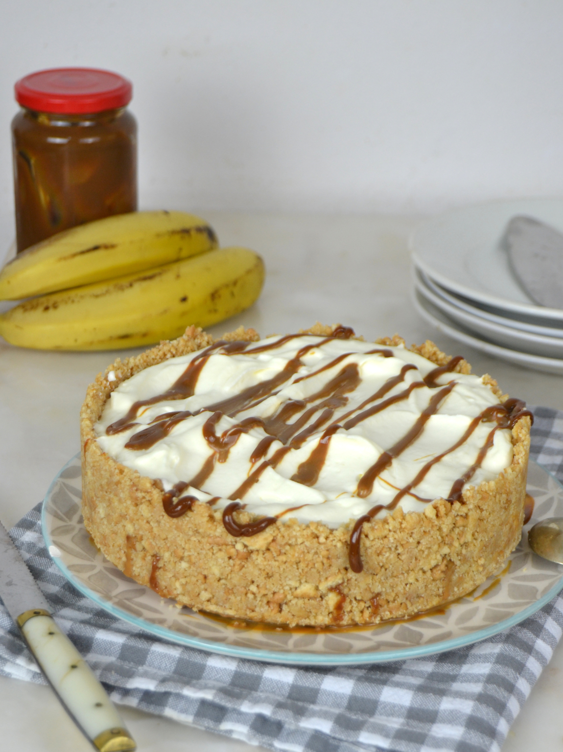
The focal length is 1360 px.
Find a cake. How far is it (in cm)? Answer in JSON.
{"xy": [303, 474], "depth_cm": 59.7}
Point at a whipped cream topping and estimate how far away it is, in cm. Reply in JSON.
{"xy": [305, 429], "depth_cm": 63.0}
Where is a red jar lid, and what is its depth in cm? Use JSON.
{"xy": [74, 90], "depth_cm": 83.1}
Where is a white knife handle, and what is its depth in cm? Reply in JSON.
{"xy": [74, 682], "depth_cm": 53.4}
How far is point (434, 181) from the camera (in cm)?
108.5
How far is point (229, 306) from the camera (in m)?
0.872
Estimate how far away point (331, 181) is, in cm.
108.5
